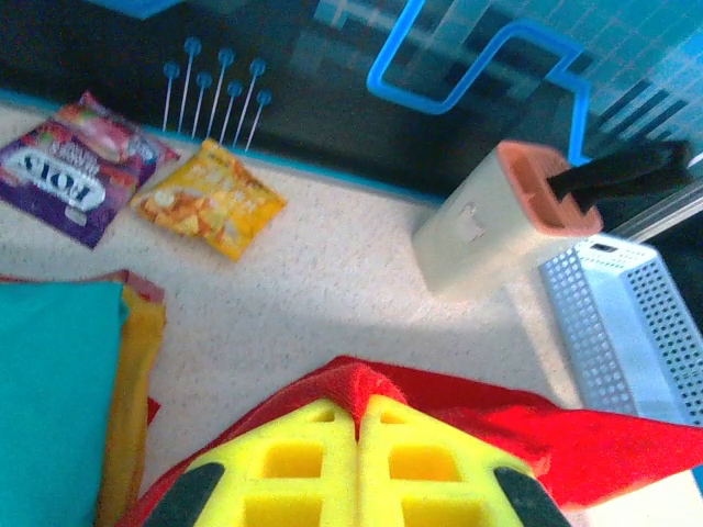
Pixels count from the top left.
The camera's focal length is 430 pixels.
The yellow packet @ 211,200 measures twelve centimetres across.
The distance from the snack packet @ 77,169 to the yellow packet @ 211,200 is fourteen centimetres.
